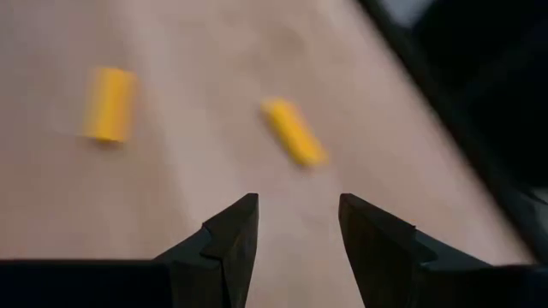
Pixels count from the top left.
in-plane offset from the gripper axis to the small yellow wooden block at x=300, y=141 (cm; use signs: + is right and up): [1.2, -2.7]
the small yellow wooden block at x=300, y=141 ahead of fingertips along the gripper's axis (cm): 16.2
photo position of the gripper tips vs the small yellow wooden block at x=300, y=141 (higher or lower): lower
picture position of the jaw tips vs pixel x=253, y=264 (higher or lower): higher
